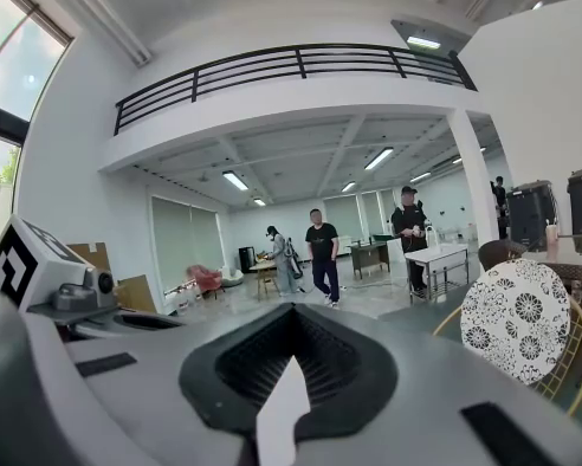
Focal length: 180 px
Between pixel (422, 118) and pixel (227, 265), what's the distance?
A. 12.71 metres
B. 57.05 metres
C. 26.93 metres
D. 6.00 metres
D. 6.00 metres
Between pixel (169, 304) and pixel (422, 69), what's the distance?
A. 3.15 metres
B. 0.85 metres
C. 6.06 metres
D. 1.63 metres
C. 6.06 metres
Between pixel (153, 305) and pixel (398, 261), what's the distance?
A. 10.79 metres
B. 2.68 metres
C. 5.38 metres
C. 5.38 metres
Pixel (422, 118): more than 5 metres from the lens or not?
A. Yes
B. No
B. No
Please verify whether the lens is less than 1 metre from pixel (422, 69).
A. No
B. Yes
A. No
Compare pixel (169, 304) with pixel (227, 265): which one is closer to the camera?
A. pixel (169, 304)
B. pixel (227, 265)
A. pixel (169, 304)
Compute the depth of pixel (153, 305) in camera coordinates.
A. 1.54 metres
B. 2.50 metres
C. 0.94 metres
B. 2.50 metres
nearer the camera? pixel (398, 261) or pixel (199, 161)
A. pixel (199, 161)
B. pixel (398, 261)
A. pixel (199, 161)
